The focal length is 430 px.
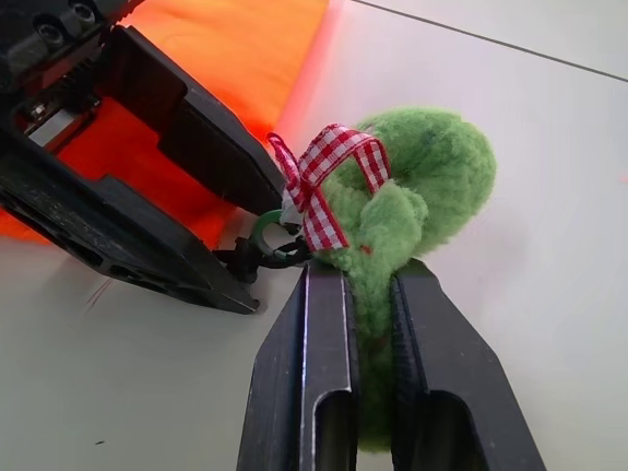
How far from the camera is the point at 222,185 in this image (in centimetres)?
14.5

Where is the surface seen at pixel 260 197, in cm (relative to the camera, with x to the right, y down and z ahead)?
(-1.7, -1.2, 14.0)

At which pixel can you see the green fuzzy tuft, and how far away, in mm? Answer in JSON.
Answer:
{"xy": [419, 185], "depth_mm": 97}

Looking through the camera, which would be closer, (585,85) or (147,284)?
(147,284)

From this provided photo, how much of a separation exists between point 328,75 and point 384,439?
0.18 meters

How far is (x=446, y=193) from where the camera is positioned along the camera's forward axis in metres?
0.10

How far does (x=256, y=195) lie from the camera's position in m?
0.14

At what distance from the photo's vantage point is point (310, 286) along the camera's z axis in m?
0.07

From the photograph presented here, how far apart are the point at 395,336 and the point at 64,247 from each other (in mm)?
87

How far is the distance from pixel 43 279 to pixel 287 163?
0.305 feet

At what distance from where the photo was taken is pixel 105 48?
0.12 metres

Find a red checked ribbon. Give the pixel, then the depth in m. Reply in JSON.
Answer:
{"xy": [327, 151], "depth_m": 0.088}

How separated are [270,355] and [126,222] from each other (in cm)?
5.8

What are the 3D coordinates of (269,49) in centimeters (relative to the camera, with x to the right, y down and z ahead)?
(-2.1, -8.7, 20.3)

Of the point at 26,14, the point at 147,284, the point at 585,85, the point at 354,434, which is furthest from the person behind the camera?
the point at 585,85

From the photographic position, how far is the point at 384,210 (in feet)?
0.27

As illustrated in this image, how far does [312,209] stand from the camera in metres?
0.09

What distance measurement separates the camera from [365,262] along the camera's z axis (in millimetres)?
78

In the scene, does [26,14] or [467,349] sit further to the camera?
[26,14]
